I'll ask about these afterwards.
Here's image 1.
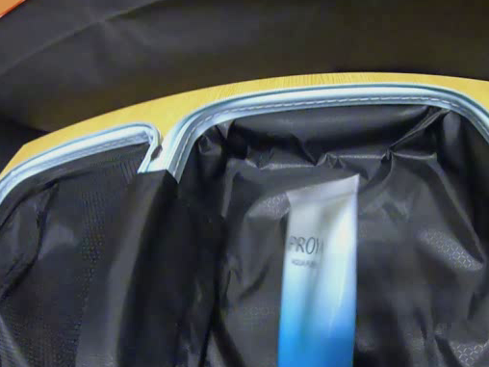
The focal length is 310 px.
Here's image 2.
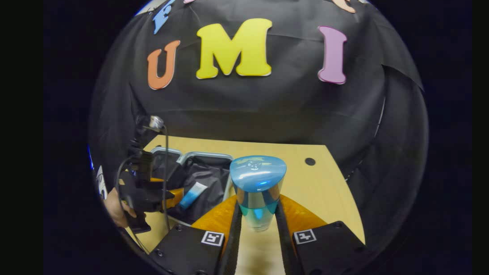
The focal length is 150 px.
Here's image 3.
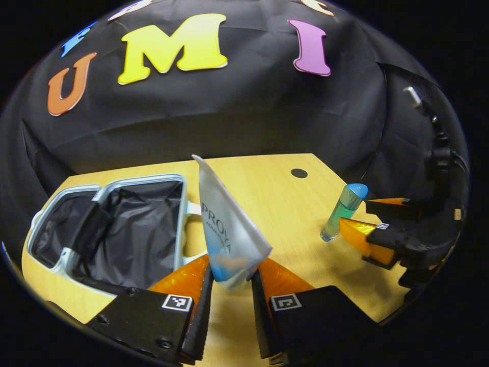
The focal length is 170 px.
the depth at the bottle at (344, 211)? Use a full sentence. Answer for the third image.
The bottle at (344, 211) appears at a camera distance of 9.2 in.
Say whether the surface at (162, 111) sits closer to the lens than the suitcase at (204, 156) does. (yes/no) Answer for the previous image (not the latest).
No
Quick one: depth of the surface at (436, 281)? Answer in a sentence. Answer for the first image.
The camera's distance to the surface at (436, 281) comes out to 5.9 in.
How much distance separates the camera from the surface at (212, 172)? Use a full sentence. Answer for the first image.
The estimated depth of the surface at (212, 172) from the camera is 9.2 in.
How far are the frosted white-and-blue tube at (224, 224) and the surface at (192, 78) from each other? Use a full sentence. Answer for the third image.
The Euclidean distance from the frosted white-and-blue tube at (224, 224) to the surface at (192, 78) measures 19.1 in.
